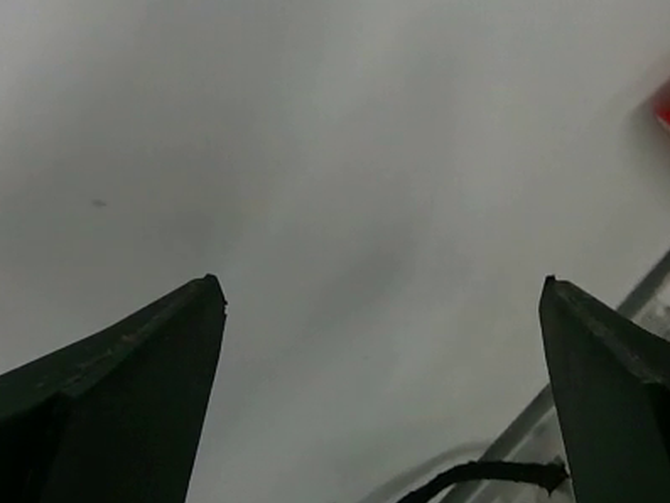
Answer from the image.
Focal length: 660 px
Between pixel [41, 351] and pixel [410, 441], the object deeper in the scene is pixel [410, 441].
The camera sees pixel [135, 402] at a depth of 110 millimetres.
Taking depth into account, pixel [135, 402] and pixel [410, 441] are 226 millimetres apart.
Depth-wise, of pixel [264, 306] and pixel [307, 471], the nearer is pixel [264, 306].
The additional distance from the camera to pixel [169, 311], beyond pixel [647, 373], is 41 millimetres.
